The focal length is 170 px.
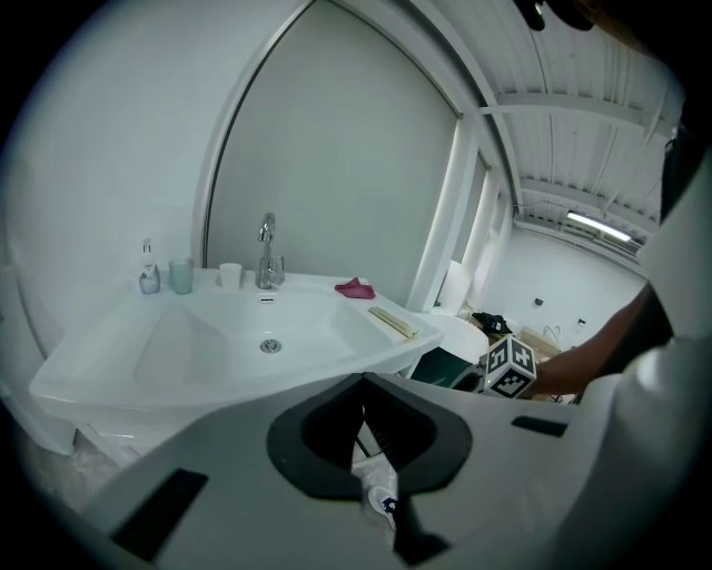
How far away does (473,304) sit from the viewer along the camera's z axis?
2.665 metres

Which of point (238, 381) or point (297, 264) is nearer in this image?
point (238, 381)

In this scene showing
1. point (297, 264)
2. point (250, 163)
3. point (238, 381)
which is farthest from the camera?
point (297, 264)

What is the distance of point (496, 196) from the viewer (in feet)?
5.722

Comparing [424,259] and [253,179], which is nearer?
[253,179]

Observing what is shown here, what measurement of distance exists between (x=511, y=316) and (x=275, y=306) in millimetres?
4527

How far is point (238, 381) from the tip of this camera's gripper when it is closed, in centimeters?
42.3

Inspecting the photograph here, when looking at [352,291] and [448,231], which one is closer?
[352,291]

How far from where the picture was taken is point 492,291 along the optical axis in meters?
3.341

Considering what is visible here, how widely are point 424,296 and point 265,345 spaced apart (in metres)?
1.387

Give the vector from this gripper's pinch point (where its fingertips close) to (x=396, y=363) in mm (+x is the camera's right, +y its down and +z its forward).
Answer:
(88, 142, 298)

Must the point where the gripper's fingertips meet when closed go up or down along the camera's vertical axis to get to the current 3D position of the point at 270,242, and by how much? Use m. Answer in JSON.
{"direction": "up", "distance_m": 0.206}

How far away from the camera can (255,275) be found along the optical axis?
1.846 ft

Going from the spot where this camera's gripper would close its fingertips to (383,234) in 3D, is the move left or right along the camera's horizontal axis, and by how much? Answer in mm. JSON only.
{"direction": "right", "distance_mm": 156}

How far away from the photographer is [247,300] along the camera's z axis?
0.487 metres

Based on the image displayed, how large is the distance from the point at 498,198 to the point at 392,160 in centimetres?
272.9

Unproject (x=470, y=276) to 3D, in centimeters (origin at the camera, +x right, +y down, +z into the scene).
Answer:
(153.7, -15.7, 208.6)

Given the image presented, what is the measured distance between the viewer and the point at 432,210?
1.343m

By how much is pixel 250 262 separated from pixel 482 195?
2765 mm

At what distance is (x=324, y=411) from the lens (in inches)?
2.50

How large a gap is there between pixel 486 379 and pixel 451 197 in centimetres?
156.7

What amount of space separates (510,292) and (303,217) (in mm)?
4398

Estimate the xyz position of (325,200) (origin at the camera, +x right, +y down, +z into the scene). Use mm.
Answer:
(-172, -444, 791)

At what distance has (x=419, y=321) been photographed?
0.627m

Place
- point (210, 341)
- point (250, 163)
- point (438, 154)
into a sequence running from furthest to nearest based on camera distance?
1. point (438, 154)
2. point (250, 163)
3. point (210, 341)

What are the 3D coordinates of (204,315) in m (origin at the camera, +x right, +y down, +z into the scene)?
(-0.469, 0.084, 0.398)

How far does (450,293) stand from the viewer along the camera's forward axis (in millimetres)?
2278
